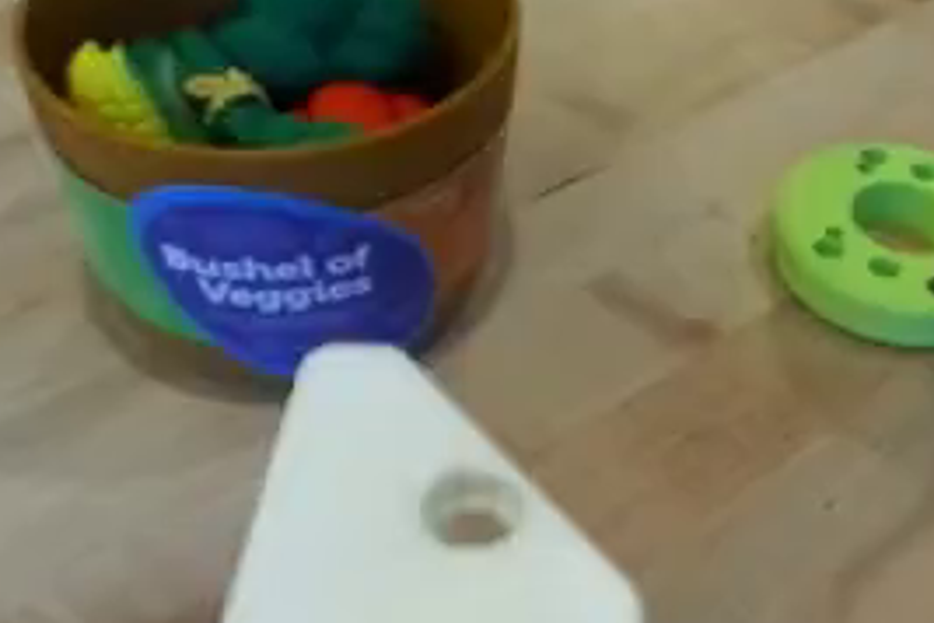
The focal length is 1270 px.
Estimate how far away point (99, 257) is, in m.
0.351
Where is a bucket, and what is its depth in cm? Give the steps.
Position in the image: (267, 250)
Endpoints: (47, 136), (501, 136)
Size in the image = 501 - 47 = 454 px
Actual size ≈ 11.5 cm
Distance = focal length × actual size / size in the image = 1270 × 11.5 / 454 = 32.2 cm
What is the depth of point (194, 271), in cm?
33.0
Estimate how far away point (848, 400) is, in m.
0.391
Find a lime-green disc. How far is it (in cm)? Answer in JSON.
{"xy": [904, 239], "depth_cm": 44.7}
